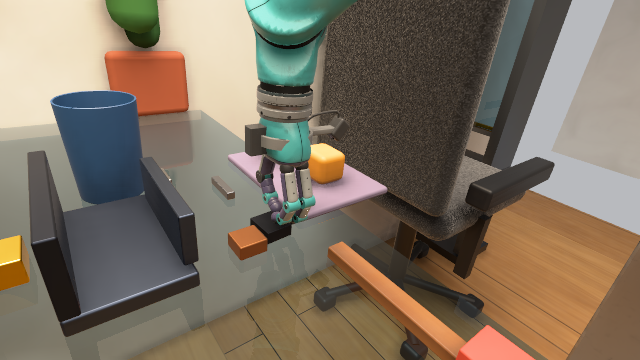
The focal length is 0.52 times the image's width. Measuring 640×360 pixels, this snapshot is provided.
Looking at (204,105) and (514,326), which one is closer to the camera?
(204,105)

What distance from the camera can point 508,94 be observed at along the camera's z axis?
126.1 cm

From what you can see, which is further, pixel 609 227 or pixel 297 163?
pixel 609 227

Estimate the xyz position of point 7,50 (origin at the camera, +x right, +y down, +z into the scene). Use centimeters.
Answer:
(-55.8, -23.1, 60.8)

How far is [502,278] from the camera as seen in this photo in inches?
59.98

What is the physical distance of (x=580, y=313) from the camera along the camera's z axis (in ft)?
4.506

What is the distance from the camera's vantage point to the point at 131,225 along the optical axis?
383 millimetres

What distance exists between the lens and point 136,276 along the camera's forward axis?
315mm

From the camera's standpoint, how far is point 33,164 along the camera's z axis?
12.99 inches

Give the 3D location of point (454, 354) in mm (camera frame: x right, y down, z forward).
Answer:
(108, 140, 274)

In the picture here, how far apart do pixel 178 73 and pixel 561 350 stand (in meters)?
1.514

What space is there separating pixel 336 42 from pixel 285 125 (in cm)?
68.9

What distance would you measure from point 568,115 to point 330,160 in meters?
3.404

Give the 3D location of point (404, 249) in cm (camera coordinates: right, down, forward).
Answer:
(31.4, 25.8, 126.4)

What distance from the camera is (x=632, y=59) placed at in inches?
103.74

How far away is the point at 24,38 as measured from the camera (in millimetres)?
615

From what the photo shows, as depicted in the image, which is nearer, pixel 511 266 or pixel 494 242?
pixel 511 266

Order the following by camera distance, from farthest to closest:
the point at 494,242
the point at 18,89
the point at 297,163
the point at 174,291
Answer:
the point at 494,242 > the point at 18,89 > the point at 297,163 > the point at 174,291

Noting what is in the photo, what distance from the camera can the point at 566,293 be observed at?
57.95 inches

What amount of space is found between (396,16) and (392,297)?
67.3 cm

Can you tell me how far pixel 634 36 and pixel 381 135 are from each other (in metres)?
2.983

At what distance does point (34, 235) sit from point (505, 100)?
1.409m

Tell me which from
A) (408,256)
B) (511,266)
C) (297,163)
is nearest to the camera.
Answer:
(297,163)
